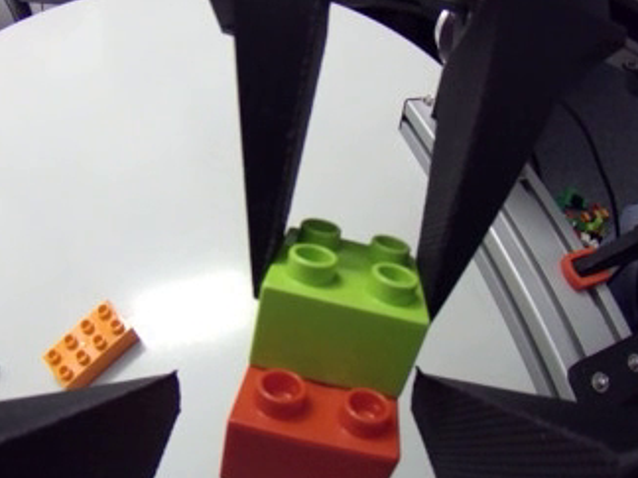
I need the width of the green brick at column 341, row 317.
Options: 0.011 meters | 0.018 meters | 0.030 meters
0.030 meters
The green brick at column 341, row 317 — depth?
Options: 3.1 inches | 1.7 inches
3.1 inches
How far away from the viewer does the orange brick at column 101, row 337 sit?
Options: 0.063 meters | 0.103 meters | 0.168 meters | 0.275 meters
0.275 meters
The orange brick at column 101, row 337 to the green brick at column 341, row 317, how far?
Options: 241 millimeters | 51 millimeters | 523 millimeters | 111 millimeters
241 millimeters
